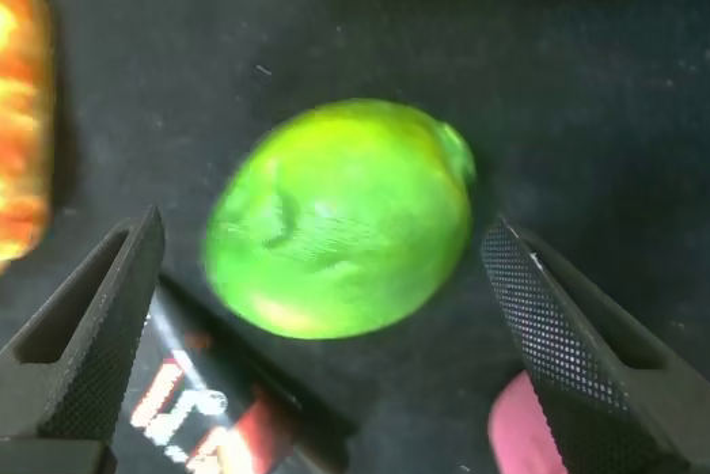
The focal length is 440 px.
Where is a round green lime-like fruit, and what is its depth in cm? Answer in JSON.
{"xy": [340, 223], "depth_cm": 10.1}
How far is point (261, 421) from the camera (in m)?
0.172
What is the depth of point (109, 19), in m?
0.147
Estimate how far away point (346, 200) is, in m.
0.100
